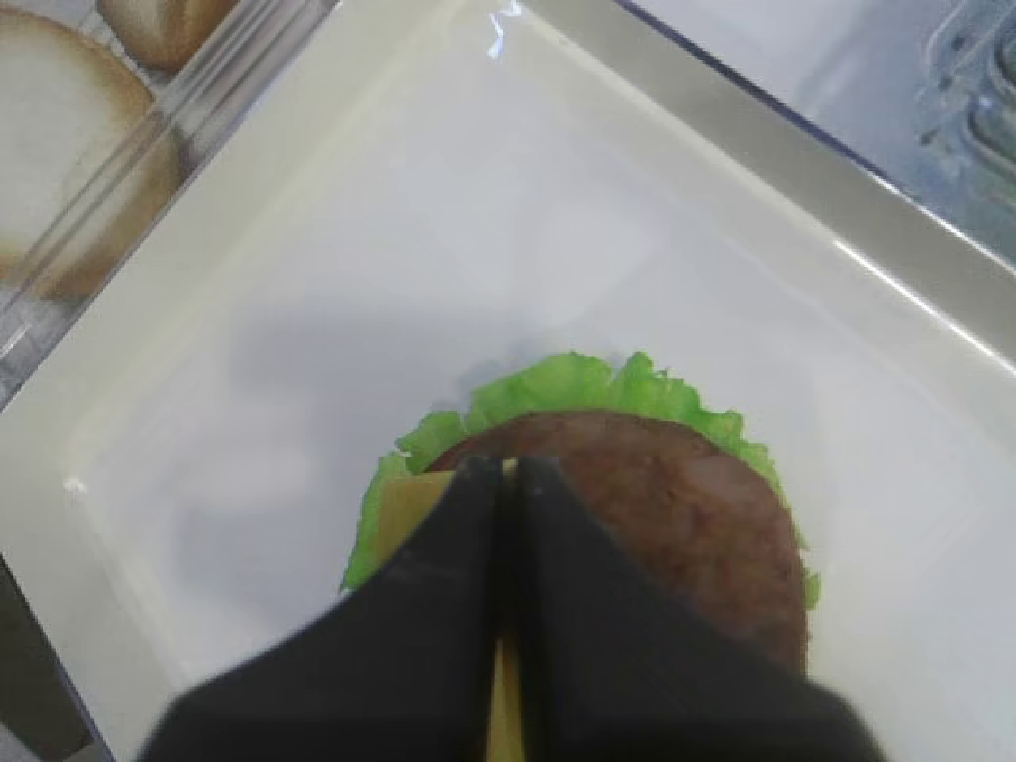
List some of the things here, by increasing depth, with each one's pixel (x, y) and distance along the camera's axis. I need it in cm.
- clear plastic container: [965, 111]; 14.9 cm
- brown burger patty: [707, 526]; 16.2 cm
- green lettuce leaf: [567, 381]; 19.9 cm
- clear plastic container: [194, 110]; 25.0 cm
- white tray: [434, 202]; 25.2 cm

